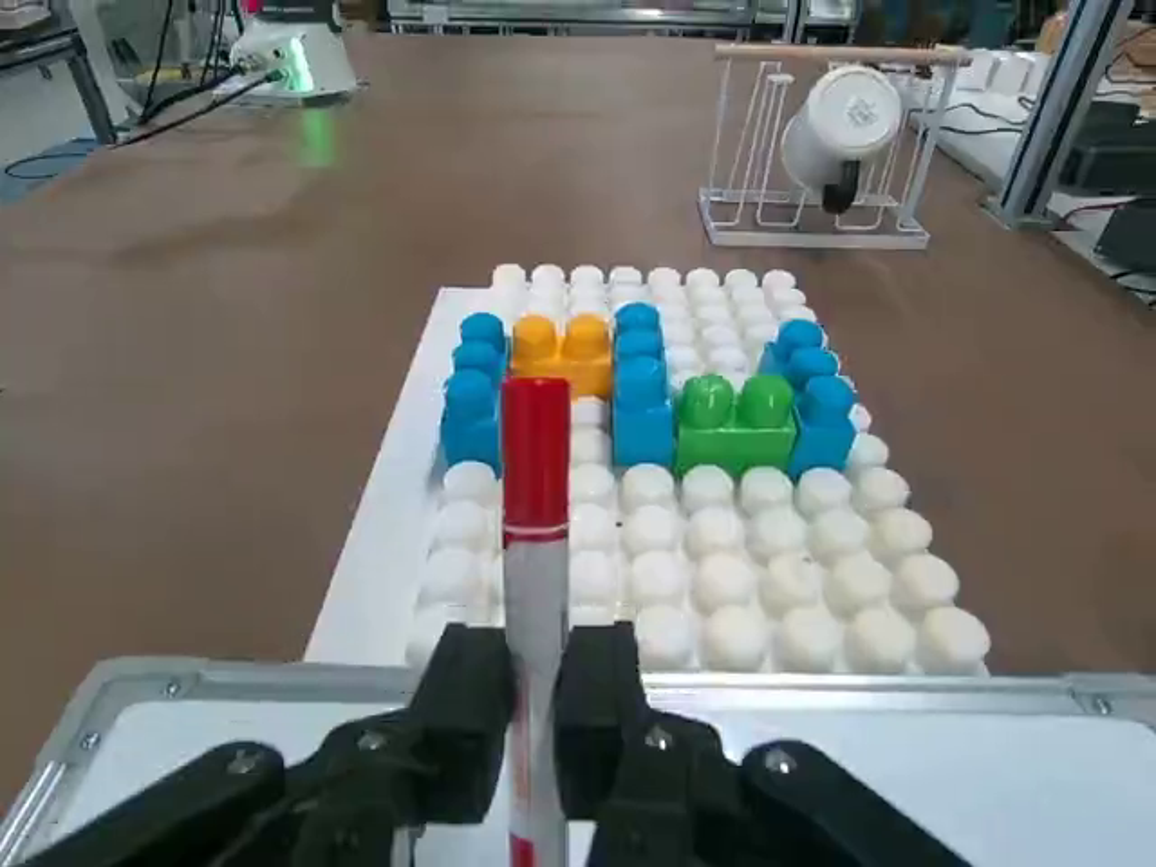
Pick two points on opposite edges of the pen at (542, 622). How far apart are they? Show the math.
Physical size: about 1.1 cm
Edge pixels: (506, 622), (566, 622)
Apparent size = 566 - 506 = 60 px
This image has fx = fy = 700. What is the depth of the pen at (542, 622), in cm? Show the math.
Depth = focal length * physical size / apparent size = 700 * 1.1 / 60 = 12.8 cm
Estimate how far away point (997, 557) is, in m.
0.384
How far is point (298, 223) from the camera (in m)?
0.728
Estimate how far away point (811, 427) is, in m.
0.371
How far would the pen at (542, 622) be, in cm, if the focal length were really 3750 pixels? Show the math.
Depth = focal length * physical size / apparent size = 3750 * 1.1 / 60 = 68.8 cm
